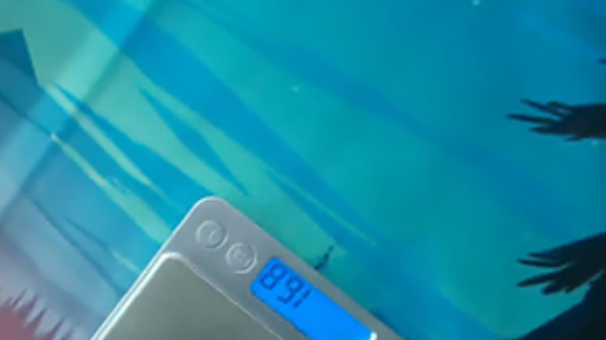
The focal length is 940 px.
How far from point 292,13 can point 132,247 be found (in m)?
0.097

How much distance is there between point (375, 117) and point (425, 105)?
0.018m

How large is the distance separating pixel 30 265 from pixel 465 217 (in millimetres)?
147

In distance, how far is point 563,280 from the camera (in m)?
0.324

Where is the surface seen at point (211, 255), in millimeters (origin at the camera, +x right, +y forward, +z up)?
(-30, 302, -28)

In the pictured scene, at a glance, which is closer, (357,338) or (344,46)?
(357,338)

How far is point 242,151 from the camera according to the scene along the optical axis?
12.54 inches

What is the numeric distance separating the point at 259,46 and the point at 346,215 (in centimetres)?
6.5

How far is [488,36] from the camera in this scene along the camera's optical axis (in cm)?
33.0

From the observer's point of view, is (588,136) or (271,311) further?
(588,136)

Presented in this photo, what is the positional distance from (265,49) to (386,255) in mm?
81

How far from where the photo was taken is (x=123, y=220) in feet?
1.026

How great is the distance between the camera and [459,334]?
31.9 centimetres

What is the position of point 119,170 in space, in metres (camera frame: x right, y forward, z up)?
(-0.062, 0.314, 0.000)

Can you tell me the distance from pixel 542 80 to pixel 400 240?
0.074 metres

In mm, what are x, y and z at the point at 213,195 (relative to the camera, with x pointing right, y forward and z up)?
(-30, 316, -8)

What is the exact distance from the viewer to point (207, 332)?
29.9 cm

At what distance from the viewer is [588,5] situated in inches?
13.15

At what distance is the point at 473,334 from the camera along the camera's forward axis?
319 millimetres

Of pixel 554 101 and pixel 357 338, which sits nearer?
pixel 357 338

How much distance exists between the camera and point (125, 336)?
296 mm
